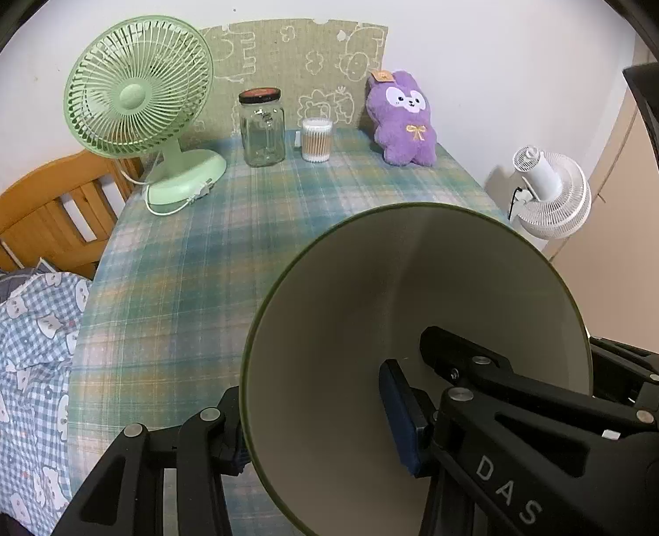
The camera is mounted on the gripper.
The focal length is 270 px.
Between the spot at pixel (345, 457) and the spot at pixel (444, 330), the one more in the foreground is the spot at pixel (345, 457).
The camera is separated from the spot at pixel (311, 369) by 94 millimeters.
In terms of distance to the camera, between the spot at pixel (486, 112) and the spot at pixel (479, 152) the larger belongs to the spot at pixel (479, 152).
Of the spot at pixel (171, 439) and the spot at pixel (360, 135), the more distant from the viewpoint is the spot at pixel (360, 135).
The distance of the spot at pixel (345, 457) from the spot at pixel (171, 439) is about 63 millimeters.
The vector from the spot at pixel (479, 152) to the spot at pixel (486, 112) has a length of 137 millimeters.
